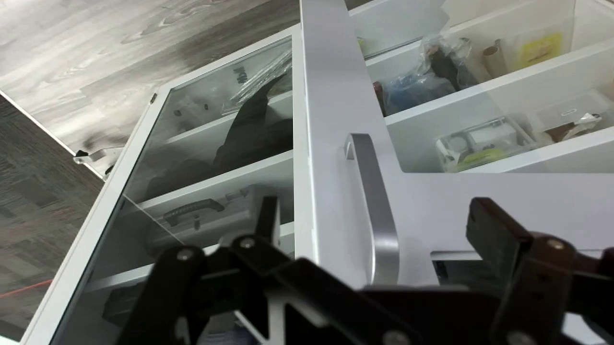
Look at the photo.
Quick one: depth of point (341, 261)? Answer in a sentence. The range from the camera to point (341, 261) is 194 mm.
What distance is point (566, 250) from the camera at? Answer in a sentence. Seen from the camera, point (566, 250) lies at a depth of 112 mm.
Can you tell how much farther the camera is from point (293, 73) than from point (517, 280)? Answer in a sentence. Point (293, 73) is more remote from the camera than point (517, 280) by 836 mm.
